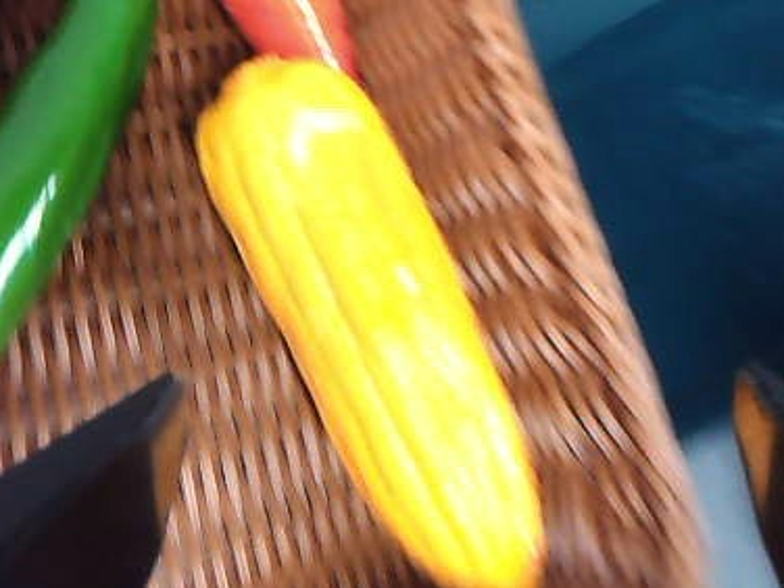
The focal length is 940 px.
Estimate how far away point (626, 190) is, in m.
0.320
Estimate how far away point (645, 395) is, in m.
0.228
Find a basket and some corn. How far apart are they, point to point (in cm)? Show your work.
Basket: pixel (278, 572), depth ≈ 23.4 cm
Corn: pixel (311, 186), depth ≈ 21.8 cm
Gap in the image plane ≈ 9.6 cm
Depth gap = 23.4 - 21.8 = 1.6 cm
Straight-line distance = sqrt(gap in the image plane^2 + depth gap^2) = sqrt(9.6^2 + 1.6^2) = 9.7 cm
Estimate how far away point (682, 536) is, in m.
0.220
